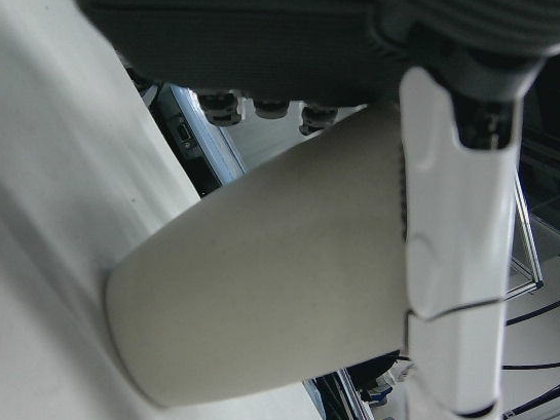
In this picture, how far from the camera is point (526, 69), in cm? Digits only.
6.7

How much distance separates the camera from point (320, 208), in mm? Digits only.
114

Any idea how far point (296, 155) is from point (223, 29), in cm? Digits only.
5.4

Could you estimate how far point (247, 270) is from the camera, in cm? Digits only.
11.9

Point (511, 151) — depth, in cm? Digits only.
7.3

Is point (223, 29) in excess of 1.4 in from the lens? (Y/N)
Y.

